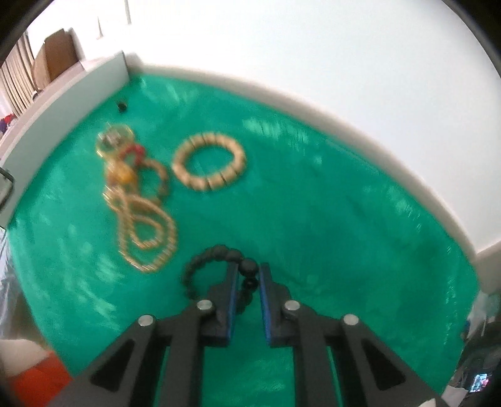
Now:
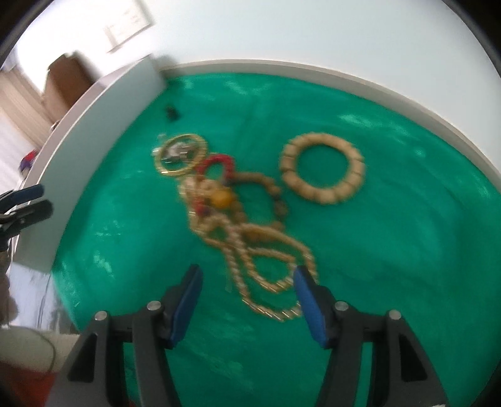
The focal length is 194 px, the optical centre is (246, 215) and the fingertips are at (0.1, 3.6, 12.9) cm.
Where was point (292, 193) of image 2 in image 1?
[176, 178]
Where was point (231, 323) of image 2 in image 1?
[112, 270]
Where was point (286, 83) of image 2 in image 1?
[212, 91]
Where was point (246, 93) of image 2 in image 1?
[178, 96]
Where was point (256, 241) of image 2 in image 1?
[139, 210]
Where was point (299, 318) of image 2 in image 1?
[155, 273]
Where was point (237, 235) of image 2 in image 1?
[127, 204]
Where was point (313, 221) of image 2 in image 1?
[183, 201]
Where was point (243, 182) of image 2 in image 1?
[145, 167]
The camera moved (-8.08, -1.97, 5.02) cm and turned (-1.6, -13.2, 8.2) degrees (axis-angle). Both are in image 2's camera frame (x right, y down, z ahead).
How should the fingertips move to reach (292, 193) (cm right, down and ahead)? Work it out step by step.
Match in image 1: (176, 178)
Lens distortion: too large to triangulate
Depth ≈ 17.7 cm
Right of the camera = (x - centre x) · depth / focal length = (292 - 246) · 17.7 / 194 = 4.2 cm
Down from the camera = (y - centre y) · depth / focal length = (193 - 215) · 17.7 / 194 = -2.0 cm
From the fingertips = (right, down, depth) - fingertips = (4.2, -2.0, 17.7) - (0.1, 3.6, 12.9) = (4.1, -5.6, 4.8) cm
Would the fingertips close on that exact spot? no
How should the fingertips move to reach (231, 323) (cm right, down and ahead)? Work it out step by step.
Match in image 1: (112, 270)
Lens distortion: too large to triangulate
Depth ≈ 14.3 cm
Right of the camera ≈ -1.3 cm
Down from the camera ≈ 9.0 cm
From the fingertips = (right, down, depth) - fingertips = (-1.3, 9.0, 14.3) - (0.1, 3.6, 12.9) = (-1.4, 5.4, 1.4) cm
Would the fingertips close on that exact spot? no
